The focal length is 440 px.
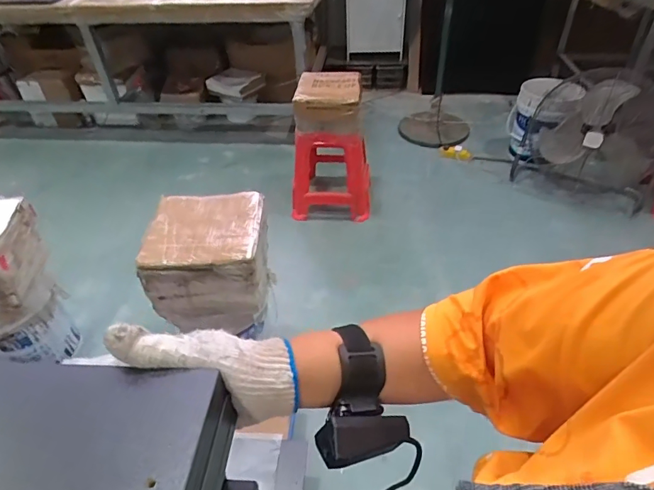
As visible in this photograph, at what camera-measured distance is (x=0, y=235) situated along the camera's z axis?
1303mm

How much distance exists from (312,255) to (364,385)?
1.78 metres

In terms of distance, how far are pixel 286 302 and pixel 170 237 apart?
819 millimetres

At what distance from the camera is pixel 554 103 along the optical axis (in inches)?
88.72

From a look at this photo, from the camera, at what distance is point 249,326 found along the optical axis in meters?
1.42

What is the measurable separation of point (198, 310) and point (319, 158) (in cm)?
154.8

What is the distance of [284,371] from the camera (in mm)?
321

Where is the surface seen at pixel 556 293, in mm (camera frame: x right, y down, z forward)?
(156, 33, 302)

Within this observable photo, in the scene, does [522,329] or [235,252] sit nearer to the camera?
[522,329]

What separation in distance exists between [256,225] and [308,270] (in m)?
0.83

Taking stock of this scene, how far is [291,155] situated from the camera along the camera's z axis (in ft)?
9.20

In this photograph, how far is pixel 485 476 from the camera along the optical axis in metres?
0.30

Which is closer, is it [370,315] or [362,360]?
[362,360]

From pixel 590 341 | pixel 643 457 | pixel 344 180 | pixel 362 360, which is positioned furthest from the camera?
pixel 344 180

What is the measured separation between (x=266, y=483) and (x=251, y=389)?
995 millimetres

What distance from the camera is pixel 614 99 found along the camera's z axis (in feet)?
6.47

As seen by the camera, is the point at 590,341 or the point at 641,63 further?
the point at 641,63

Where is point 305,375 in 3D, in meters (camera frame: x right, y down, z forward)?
(-0.016, 0.099, 0.337)

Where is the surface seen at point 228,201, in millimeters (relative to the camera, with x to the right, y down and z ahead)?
(-298, -130, 1347)

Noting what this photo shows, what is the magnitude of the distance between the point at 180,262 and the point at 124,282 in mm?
1125

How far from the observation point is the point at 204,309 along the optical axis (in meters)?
1.28

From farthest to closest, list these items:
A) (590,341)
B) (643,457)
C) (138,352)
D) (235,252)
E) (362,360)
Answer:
(235,252)
(362,360)
(138,352)
(590,341)
(643,457)

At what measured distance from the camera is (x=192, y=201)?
1370 mm
